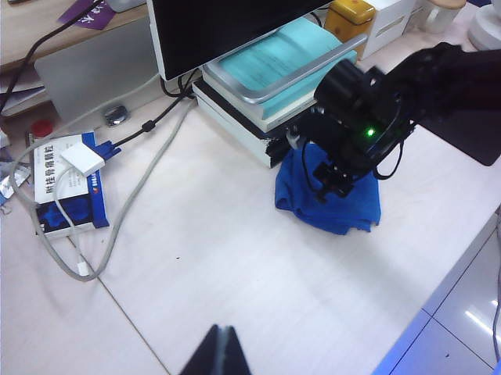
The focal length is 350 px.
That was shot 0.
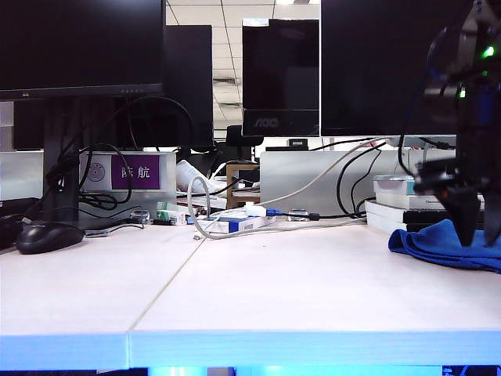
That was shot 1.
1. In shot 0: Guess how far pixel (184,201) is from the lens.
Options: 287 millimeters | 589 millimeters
589 millimeters
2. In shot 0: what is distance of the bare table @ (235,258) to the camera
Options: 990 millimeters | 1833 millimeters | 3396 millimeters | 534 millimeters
534 millimeters
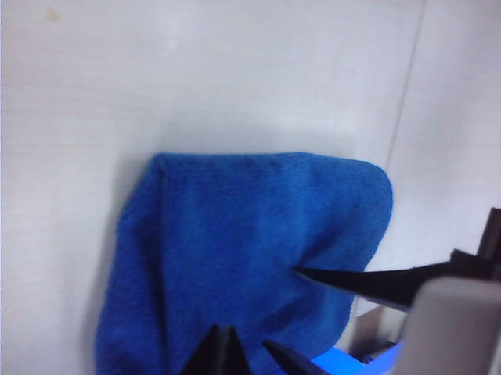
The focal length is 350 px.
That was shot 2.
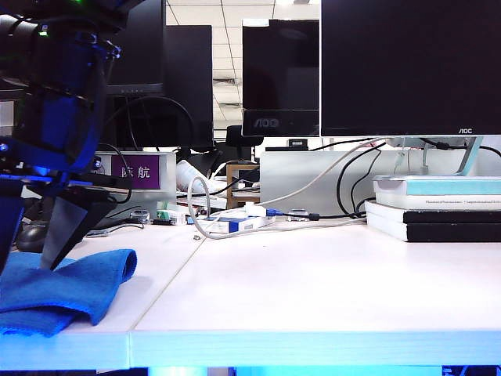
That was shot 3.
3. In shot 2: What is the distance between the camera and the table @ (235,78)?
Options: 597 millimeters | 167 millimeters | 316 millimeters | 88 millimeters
167 millimeters
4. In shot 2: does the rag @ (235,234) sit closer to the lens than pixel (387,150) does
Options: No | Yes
Yes
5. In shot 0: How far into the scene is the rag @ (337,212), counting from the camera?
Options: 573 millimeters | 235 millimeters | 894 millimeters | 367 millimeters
573 millimeters
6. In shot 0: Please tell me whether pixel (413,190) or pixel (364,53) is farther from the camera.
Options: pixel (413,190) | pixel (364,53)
pixel (364,53)
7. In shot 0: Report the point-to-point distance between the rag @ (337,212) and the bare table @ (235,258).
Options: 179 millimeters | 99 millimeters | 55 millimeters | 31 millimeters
179 millimeters
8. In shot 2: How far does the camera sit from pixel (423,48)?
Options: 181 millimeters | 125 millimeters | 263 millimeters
263 millimeters
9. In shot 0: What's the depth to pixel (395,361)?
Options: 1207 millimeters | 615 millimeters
1207 millimeters
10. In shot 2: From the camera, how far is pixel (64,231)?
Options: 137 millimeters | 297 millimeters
137 millimeters
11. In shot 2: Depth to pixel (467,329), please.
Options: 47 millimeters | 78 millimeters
78 millimeters
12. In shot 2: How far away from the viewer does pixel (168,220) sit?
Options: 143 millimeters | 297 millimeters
143 millimeters
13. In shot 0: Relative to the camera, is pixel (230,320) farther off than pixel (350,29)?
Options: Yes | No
No
